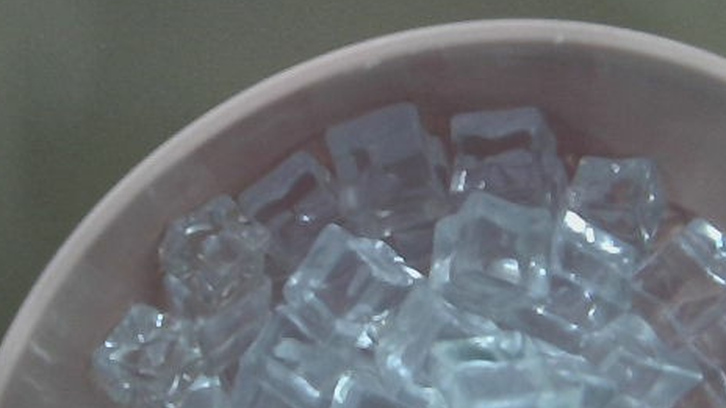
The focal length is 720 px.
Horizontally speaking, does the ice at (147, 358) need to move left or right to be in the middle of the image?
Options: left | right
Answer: right
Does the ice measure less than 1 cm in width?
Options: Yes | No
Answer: No
